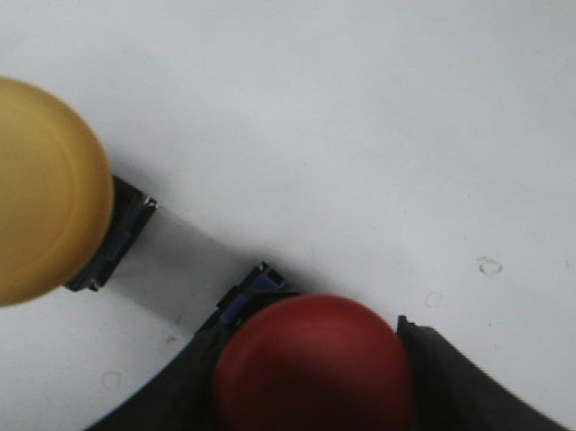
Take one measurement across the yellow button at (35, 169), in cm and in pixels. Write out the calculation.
Physical span ≈ 3.4 cm
Edges: (35, 87), (35, 295)
Span in the image = 295 - 87 = 208 px
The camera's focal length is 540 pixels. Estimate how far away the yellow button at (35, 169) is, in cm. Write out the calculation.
Depth = focal length · physical span / span in the image = 540 · 3.4 / 208 = 8.8 cm
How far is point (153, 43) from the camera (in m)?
0.17
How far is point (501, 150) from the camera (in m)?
0.19
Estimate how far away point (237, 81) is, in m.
0.17
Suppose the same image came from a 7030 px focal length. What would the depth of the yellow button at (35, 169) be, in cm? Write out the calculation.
Depth = focal length · physical span / span in the image = 7030 · 3.4 / 208 = 114.9 cm
